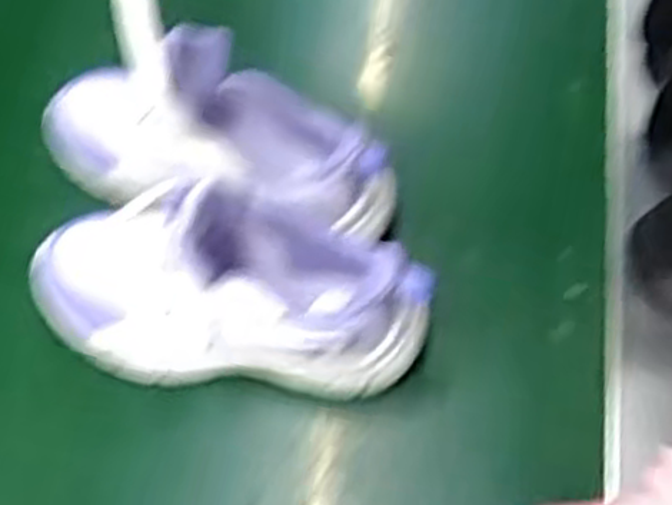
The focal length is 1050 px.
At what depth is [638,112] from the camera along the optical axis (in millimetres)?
684

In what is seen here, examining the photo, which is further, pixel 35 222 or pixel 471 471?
pixel 35 222

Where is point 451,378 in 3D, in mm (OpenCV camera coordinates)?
(71, 77, 652)

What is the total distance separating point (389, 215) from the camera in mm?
672

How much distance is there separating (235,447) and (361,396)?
0.270ft

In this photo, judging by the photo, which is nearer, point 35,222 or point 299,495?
point 299,495

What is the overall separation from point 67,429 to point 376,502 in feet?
0.65

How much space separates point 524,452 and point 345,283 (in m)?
0.15

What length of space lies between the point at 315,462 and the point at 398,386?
0.07m

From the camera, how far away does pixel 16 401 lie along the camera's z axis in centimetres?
68.2

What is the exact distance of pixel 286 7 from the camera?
32.95 inches

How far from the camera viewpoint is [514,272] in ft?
2.20

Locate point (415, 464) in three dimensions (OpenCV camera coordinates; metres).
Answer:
(0.048, 0.126, 0.637)

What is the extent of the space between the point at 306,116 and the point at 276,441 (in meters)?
0.20

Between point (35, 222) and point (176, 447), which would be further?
point (35, 222)

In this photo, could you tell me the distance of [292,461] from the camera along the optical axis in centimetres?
64.9

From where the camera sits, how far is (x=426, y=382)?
650 millimetres

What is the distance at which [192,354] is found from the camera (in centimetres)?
63.4

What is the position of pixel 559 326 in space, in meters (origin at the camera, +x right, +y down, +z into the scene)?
(0.140, 0.046, 0.659)

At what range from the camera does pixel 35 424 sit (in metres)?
0.67

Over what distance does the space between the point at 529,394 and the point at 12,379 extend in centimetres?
33.0
